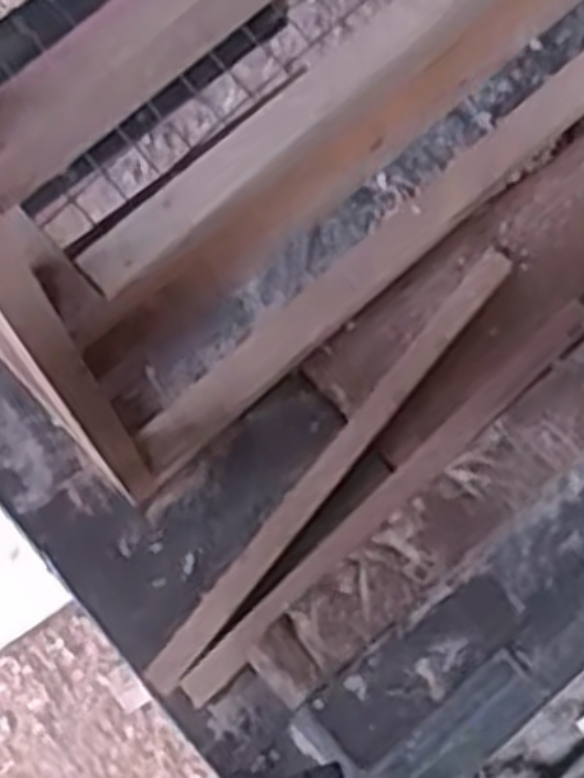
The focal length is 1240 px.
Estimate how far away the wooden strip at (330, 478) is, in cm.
63.7
